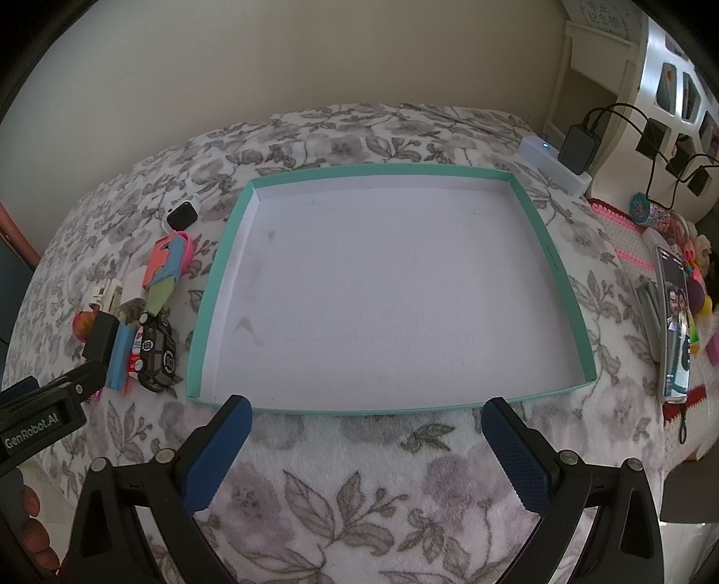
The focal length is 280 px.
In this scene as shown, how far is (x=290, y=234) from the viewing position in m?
0.246

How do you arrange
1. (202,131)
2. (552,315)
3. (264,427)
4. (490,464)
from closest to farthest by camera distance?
(490,464)
(264,427)
(552,315)
(202,131)

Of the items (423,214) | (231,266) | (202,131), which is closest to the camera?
(231,266)

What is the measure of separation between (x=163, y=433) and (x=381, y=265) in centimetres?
23.3

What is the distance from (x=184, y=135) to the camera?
43.0cm

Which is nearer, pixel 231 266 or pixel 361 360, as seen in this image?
pixel 361 360

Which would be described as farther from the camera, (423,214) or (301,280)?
(423,214)

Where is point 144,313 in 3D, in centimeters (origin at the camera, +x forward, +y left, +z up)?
(18.3, 18.9, 0.3)

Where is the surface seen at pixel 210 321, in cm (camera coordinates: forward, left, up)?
(19.2, 12.0, -0.4)

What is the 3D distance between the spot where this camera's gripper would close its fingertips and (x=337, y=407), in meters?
0.055

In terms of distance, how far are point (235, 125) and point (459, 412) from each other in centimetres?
59.9

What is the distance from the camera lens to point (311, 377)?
0.607ft

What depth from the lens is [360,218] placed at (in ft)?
0.817

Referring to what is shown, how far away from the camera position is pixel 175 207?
249 mm

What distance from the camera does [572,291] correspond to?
17.1cm

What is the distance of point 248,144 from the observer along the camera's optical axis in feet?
1.157

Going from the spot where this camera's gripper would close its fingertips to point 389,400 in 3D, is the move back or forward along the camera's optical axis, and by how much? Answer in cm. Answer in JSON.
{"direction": "forward", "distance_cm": 4.6}

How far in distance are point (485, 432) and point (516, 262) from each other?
17.7 cm

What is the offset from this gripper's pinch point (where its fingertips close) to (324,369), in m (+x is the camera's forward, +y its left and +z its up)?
(0.058, 0.029, 0.000)

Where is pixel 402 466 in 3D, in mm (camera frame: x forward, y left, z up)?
(156, -24, -95)

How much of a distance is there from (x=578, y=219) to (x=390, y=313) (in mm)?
272

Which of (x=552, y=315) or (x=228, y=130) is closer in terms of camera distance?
(x=552, y=315)

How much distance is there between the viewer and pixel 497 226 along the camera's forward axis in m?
0.239

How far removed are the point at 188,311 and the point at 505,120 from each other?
1.881 feet

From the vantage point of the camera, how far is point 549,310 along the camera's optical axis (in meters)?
0.196

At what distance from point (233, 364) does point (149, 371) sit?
0.073 meters

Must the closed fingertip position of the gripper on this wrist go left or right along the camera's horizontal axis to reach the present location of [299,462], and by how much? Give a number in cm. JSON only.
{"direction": "left", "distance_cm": 4.4}
